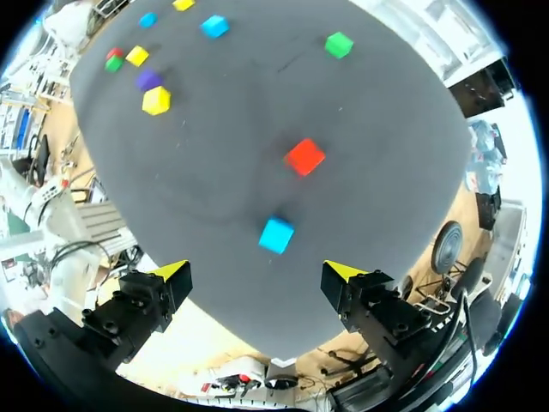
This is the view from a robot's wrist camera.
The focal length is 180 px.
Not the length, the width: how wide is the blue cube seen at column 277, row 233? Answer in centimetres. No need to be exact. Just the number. 3
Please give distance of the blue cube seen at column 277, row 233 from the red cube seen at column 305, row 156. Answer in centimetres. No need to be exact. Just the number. 9
